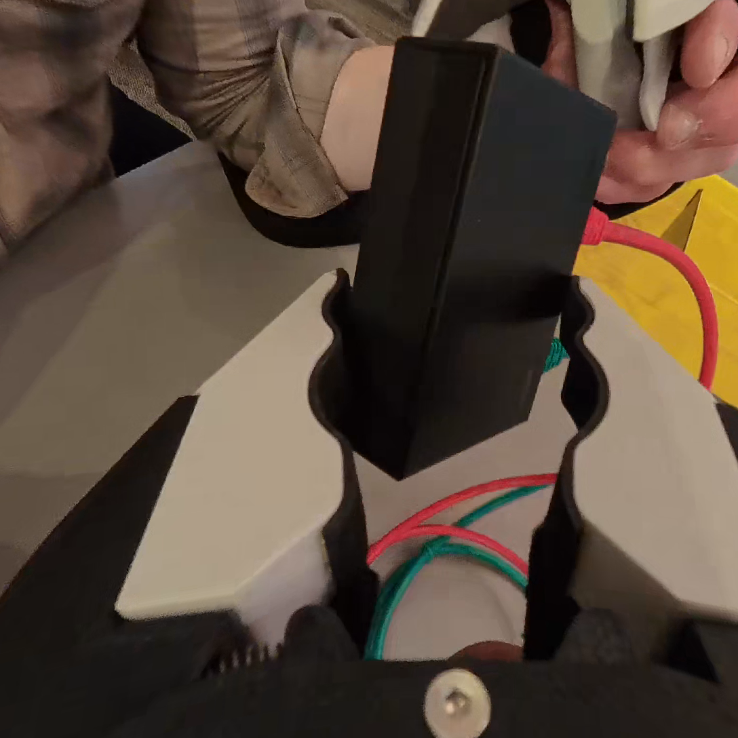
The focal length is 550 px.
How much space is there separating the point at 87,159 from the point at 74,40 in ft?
0.29

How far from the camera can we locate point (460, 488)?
376mm

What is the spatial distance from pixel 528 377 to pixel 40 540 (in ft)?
0.92

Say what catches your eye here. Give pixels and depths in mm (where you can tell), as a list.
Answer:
- black switch (458, 244): 99 mm
- red cord (692, 273)
- table (49, 349): 367 mm

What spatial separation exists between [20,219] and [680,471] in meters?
0.38

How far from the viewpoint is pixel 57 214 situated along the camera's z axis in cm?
42.5

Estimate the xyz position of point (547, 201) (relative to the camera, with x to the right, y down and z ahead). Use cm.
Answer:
(3.9, -3.6, 11.1)

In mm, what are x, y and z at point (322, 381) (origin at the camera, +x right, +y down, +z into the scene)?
(-7, 2, 101)

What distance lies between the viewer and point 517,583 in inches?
13.72

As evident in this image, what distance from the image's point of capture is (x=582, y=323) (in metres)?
0.11

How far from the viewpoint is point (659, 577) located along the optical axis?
0.202ft

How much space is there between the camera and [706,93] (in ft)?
0.51

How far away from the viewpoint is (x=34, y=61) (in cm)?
31.3

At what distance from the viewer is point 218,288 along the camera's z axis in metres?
0.42
